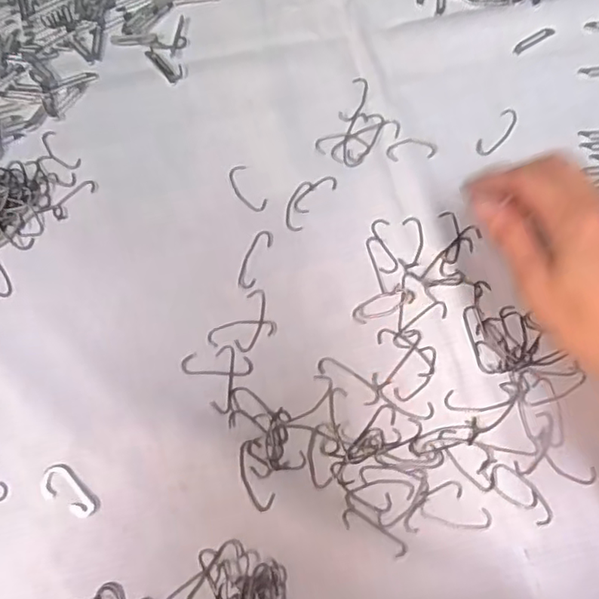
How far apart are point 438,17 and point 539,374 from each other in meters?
0.266

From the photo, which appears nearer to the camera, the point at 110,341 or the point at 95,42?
the point at 110,341

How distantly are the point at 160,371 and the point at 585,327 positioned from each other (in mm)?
237

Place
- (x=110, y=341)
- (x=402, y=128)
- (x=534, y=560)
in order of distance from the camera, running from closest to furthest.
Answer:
(x=534, y=560) < (x=110, y=341) < (x=402, y=128)

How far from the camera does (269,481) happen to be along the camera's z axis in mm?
338

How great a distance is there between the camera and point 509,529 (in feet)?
1.084

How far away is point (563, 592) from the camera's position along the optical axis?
0.319 metres

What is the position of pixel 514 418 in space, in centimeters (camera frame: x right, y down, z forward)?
(12.8, 7.1, 34.9)

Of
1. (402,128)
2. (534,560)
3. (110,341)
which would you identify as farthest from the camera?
(402,128)

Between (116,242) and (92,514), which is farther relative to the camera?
(116,242)

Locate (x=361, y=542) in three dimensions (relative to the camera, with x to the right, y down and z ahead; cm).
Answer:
(3.5, 13.7, 33.1)

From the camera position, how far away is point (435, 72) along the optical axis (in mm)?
413

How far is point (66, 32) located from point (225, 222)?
194mm

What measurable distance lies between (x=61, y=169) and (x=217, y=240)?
0.121 metres

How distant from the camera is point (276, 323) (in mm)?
368

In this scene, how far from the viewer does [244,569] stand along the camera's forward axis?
0.326m

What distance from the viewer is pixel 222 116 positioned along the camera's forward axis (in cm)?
40.9

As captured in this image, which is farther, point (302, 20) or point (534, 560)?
point (302, 20)

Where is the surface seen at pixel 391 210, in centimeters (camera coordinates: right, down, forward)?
(6.1, -5.9, 38.8)

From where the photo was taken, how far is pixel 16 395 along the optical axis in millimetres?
358

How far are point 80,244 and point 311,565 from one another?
24.6 centimetres

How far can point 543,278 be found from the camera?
285 millimetres

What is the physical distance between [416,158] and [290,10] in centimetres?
14.9
